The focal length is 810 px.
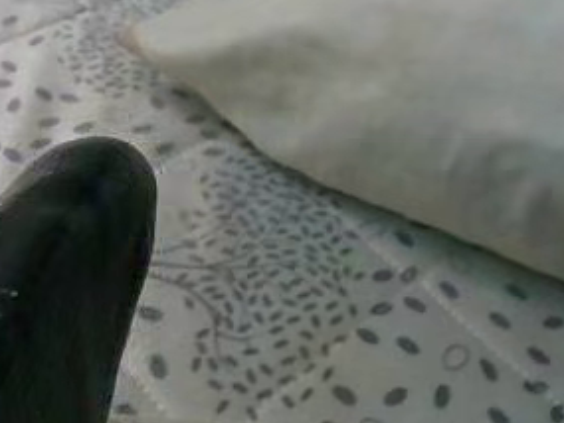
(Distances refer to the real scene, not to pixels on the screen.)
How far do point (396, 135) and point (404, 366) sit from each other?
7.9 centimetres

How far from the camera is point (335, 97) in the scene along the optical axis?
10.77 inches

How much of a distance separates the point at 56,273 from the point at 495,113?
0.192 m

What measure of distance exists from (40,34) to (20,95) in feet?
0.134

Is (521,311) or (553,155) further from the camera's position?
(521,311)

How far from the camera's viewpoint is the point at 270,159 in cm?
33.3

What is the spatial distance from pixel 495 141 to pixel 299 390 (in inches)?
4.05

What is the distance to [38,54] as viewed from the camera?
357 mm

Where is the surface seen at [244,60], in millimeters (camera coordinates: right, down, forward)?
(-13, -55, 292)

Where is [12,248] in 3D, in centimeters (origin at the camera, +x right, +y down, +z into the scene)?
(-2.3, 0.3, 7.4)

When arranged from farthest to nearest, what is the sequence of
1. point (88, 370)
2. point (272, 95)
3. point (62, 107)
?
point (62, 107) > point (272, 95) > point (88, 370)

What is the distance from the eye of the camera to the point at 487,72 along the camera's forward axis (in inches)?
9.40

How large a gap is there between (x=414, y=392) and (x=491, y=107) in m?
0.099

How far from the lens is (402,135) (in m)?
0.263

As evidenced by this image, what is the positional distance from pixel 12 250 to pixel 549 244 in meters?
0.216

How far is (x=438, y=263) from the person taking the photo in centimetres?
30.7

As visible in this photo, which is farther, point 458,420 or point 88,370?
point 458,420

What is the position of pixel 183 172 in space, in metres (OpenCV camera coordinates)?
(-0.038, -0.015, 0.323)

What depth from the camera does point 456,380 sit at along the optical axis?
27.6 cm

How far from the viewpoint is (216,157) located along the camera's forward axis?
0.330 m

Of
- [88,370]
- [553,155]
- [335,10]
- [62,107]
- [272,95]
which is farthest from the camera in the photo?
[62,107]

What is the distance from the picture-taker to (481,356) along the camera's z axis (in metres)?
0.283

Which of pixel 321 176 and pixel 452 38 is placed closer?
pixel 452 38
